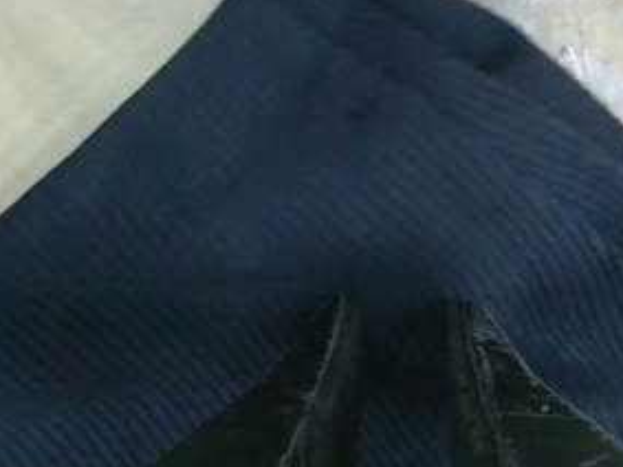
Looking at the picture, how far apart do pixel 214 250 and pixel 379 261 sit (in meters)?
0.025

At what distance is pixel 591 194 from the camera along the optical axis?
0.147m

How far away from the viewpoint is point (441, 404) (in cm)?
14.7

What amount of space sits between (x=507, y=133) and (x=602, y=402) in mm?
45

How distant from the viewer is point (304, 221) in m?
0.144

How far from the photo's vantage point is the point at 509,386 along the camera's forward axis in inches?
4.11

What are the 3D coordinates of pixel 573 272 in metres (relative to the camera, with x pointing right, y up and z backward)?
(0.041, -0.006, -0.147)

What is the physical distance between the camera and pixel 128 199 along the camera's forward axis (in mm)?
143

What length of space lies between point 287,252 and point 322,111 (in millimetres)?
22

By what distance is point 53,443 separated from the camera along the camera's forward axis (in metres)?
0.144

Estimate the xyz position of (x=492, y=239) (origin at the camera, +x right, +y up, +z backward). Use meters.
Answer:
(0.028, -0.001, -0.145)

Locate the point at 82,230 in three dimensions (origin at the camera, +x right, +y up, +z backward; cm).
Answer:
(-3.3, 0.1, -14.3)

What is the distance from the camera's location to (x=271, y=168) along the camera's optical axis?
14.4cm

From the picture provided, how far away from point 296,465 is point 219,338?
0.202ft

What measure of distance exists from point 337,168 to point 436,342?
0.031 m

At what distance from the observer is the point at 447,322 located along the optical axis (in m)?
0.146

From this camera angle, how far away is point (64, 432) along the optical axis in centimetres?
14.4

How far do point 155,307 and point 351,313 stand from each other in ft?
0.098
